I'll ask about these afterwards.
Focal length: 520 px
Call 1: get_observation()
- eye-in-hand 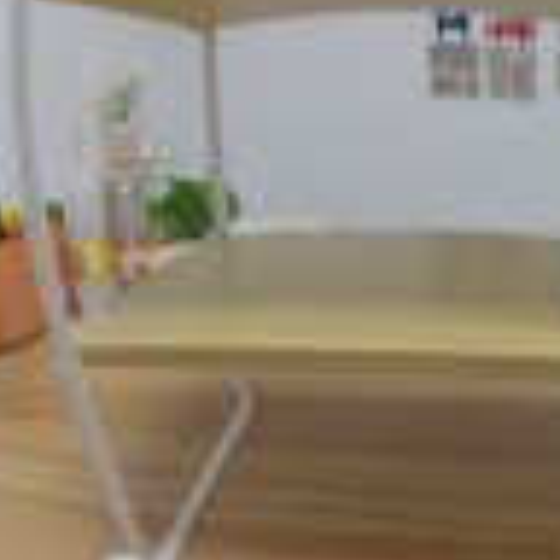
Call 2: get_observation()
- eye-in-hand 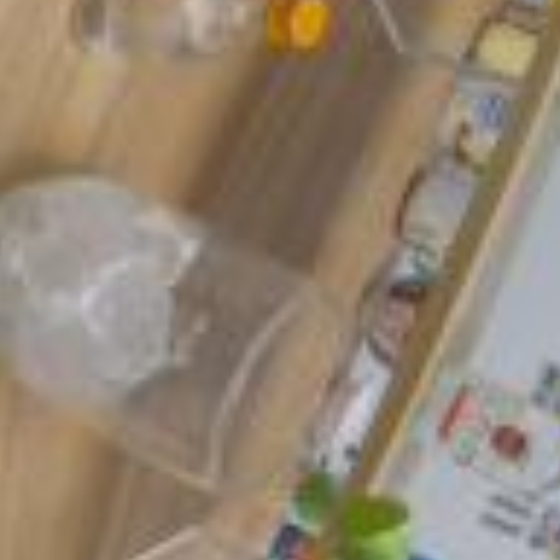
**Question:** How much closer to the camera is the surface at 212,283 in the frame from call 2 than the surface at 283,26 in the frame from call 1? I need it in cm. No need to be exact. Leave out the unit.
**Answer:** 175

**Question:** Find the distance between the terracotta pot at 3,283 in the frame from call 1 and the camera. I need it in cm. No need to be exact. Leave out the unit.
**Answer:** 61

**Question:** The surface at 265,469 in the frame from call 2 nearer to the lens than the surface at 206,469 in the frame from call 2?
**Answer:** no

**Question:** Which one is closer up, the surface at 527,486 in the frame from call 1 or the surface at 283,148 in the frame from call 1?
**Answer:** surface at 527,486 in the frame from call 1

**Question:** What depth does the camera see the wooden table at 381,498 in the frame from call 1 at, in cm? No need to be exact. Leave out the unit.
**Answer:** 31

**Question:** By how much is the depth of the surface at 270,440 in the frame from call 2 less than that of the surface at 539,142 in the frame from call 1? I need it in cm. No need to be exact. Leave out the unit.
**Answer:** 158

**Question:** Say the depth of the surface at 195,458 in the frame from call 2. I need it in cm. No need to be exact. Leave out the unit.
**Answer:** 11

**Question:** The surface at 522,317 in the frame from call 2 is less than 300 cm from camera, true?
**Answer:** yes

